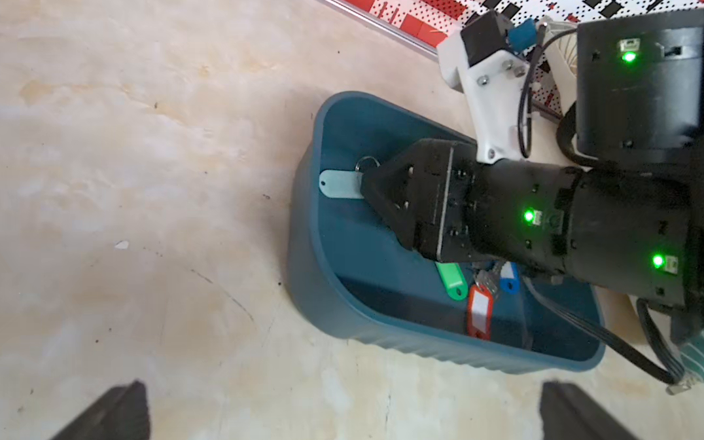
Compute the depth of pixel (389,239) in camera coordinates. 0.361 meters, roughly.
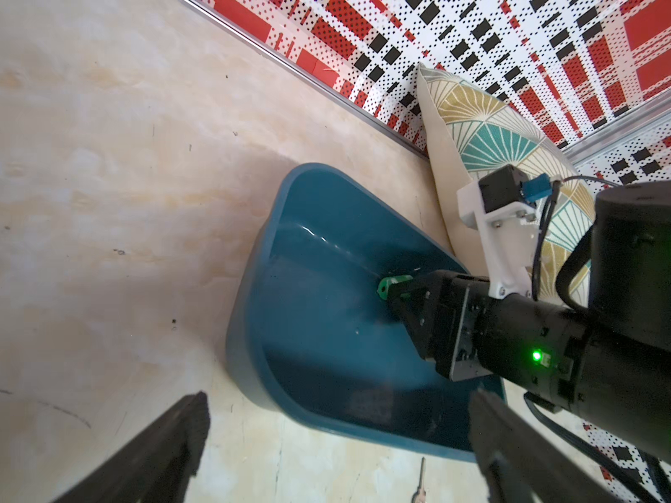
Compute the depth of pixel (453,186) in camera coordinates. 0.404 meters, roughly.
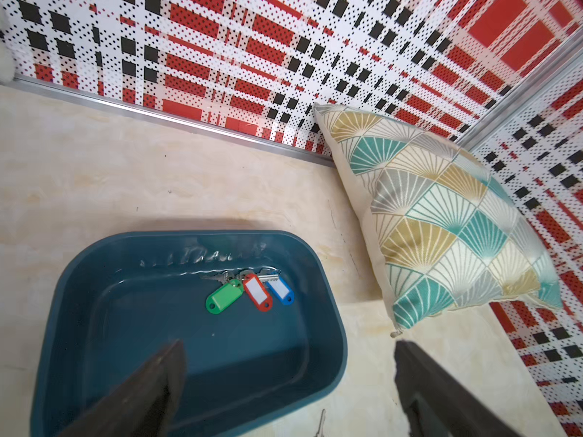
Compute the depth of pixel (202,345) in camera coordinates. 0.257 meters, roughly.
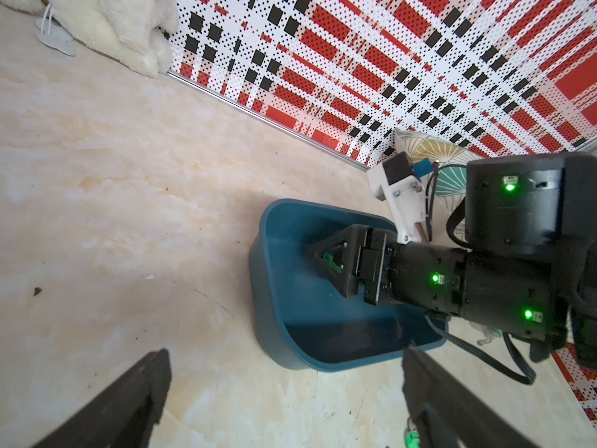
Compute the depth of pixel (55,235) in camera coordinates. 0.201 meters, roughly.
